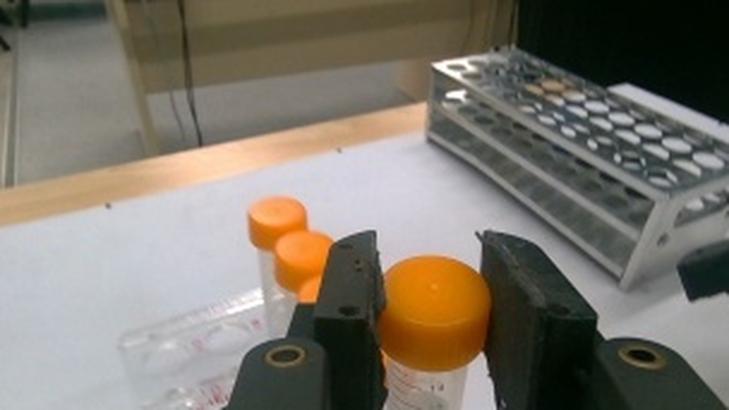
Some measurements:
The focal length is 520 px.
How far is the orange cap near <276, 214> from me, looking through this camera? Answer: The camera is 182 millimetres from the orange cap near <276, 214>.
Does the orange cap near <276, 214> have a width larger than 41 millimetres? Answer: no
